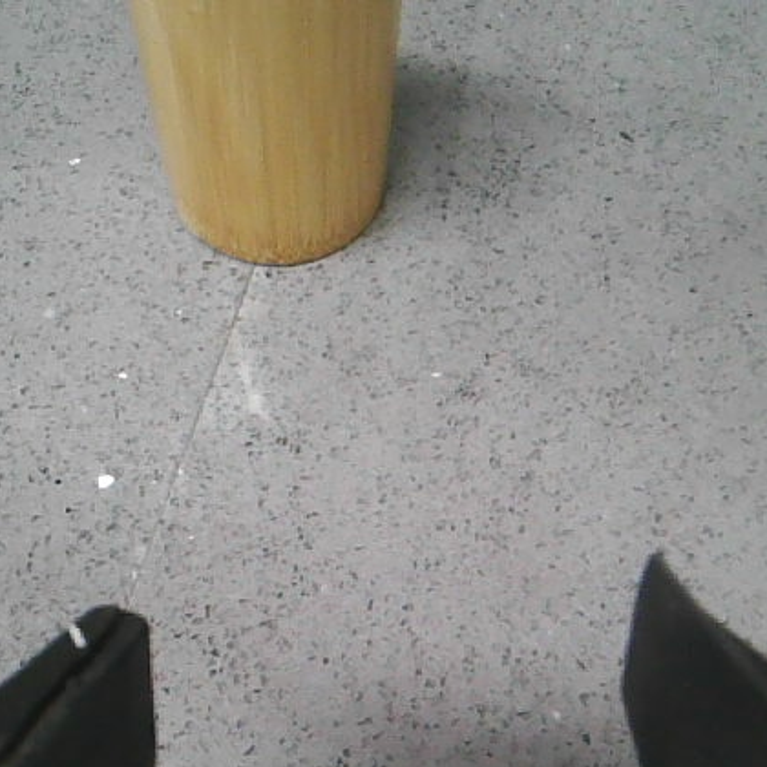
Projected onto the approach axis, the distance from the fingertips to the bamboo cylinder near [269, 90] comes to 171 millimetres.
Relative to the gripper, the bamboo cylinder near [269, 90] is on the left.
